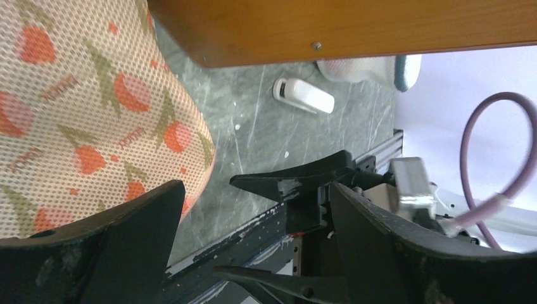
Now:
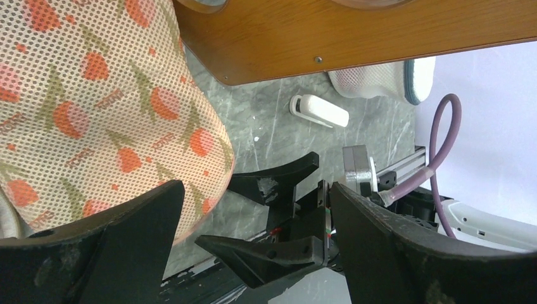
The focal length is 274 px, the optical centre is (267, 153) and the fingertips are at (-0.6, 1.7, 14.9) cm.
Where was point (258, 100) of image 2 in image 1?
[239, 84]
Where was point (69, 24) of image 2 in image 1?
out of view
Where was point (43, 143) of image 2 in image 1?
out of view
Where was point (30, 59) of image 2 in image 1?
out of view
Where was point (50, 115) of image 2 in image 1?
out of view
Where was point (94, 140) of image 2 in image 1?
[43, 139]
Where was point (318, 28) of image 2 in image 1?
[320, 8]
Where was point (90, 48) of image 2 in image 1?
[28, 21]
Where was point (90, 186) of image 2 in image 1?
[41, 192]
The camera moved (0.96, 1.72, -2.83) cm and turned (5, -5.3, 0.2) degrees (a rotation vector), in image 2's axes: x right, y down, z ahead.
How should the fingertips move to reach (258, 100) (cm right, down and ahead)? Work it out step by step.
In image 1: (239, 84)
Lens distortion: small
Corrected for the turn = (239, 84) rotated by (-5, 5.3, -0.2) degrees = (265, 109)
Shift in y = 109 - 100 = 9 px, too small to triangulate
Estimated depth: about 36.7 cm
Right of the camera = (x - centre x) * depth / focal length = (258 - 267) * 36.7 / 274 = -1.2 cm
Down from the camera = (y - centre y) * depth / focal length = (100 - 153) * 36.7 / 274 = -7.1 cm
Offset = (right, down, depth) - fingertips = (-1.2, -7.1, 36.7) - (-0.6, 1.7, 14.9) = (-0.6, -8.8, 21.8) cm
Would the fingertips close on that exact spot? no
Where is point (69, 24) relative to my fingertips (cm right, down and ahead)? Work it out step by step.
In image 1: out of view, so can't triangulate
Estimated depth: about 18.6 cm
Right of the camera: about -13.6 cm
Down from the camera: about -8.9 cm
Offset = (right, down, depth) - fingertips = (-13.6, -8.9, 18.6) - (-0.6, 1.7, 14.9) = (-13.0, -10.6, 3.7) cm
Would the fingertips close on that exact spot? no
